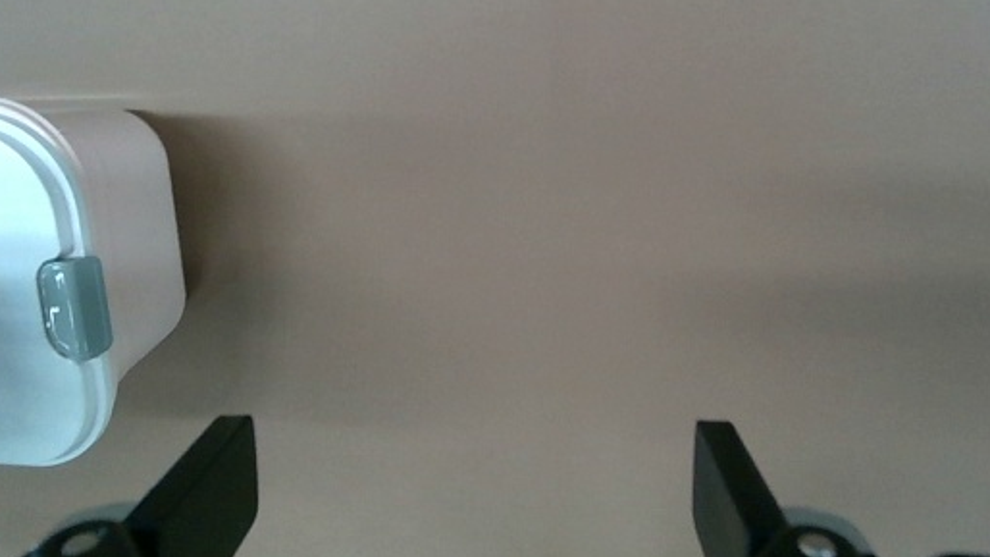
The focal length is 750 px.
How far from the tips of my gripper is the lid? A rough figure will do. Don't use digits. four hundred forty-one millimetres
